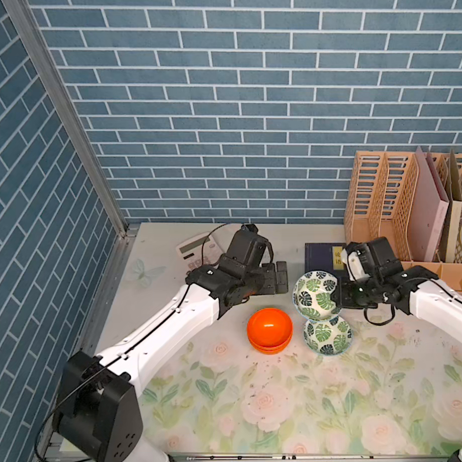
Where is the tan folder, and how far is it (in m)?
(453, 231), 0.948 m
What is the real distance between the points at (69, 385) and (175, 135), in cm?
74.9
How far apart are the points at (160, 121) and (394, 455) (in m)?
0.99
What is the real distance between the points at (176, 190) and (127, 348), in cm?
78.0
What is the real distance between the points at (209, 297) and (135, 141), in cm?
67.3
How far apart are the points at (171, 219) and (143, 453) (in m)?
0.83
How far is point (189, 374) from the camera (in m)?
0.91
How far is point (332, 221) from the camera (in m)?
1.26
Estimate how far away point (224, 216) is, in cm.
124.5
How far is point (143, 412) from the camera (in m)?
0.86
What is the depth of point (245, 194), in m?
1.17
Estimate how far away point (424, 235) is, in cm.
99.2
